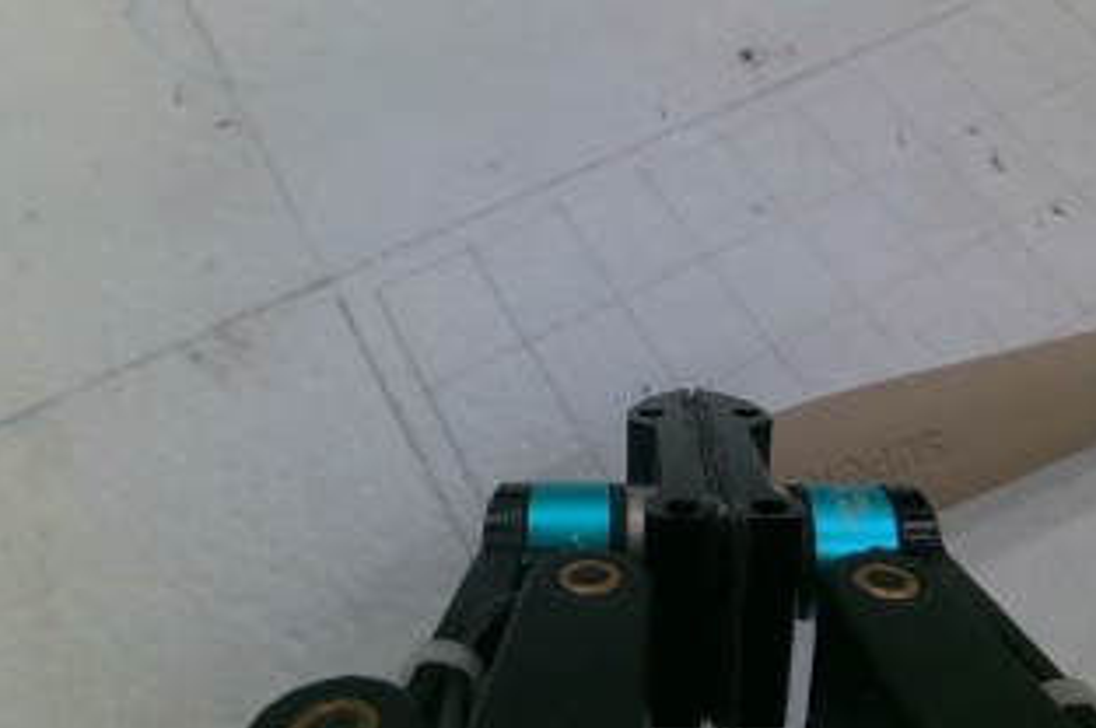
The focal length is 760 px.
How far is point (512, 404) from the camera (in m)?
0.137
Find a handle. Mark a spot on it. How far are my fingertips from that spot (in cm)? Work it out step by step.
Where the fingertips would meet: at (684, 470), depth ≈ 11.4 cm
Handle: at (1066, 376), depth ≈ 13.2 cm
Ahead = object depth - fingertip depth = 13.2 - 11.4 = 1.8 cm
Right of the fingertips ≈ 6.8 cm
Down from the fingertips ≈ -1.5 cm
Total distance = √(ahead² + right² + down²) = √(1.8² + 6.8² + (-1.5)²) = 7.2 cm
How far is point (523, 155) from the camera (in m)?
0.160
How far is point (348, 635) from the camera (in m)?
0.120
